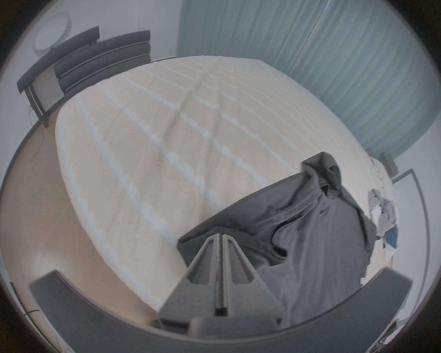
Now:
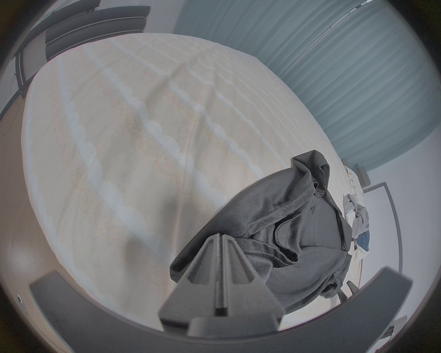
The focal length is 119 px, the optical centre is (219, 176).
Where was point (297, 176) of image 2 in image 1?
[305, 180]
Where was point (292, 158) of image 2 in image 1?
[302, 163]
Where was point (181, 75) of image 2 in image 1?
[189, 104]
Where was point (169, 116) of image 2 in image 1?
[184, 146]
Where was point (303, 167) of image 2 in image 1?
[310, 171]
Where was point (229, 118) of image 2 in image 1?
[234, 137]
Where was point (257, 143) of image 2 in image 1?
[263, 155]
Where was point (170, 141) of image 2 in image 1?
[186, 167]
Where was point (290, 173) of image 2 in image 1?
[297, 178]
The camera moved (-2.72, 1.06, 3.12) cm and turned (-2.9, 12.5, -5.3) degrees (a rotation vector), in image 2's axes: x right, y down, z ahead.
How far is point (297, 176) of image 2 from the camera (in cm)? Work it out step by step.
Same point in image 1: (305, 180)
Lens distortion: too large to triangulate
Depth by eye ≈ 18.6 cm
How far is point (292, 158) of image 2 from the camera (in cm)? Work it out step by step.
Same point in image 1: (302, 163)
Lens distortion: too large to triangulate
Depth by eye ≈ 23.9 cm
